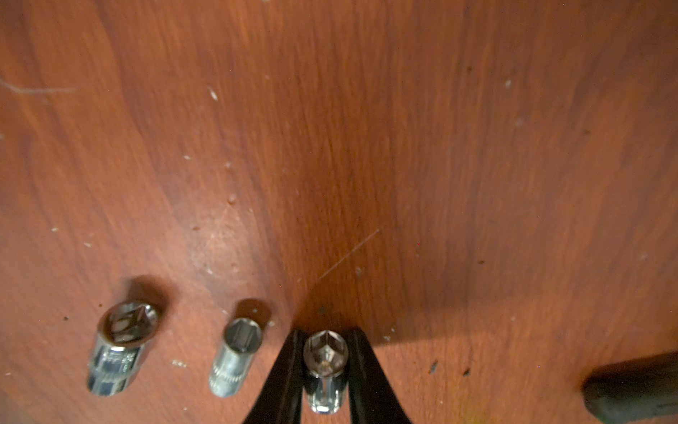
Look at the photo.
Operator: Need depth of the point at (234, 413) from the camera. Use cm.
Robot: around 11.4 centimetres
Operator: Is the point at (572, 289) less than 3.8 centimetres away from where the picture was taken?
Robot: no
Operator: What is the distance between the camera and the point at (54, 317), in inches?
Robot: around 3.4 inches
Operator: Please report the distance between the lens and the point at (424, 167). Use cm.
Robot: around 6.9 centimetres
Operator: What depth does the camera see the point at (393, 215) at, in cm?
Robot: around 7.4 centimetres
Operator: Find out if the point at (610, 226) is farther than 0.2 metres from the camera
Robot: no
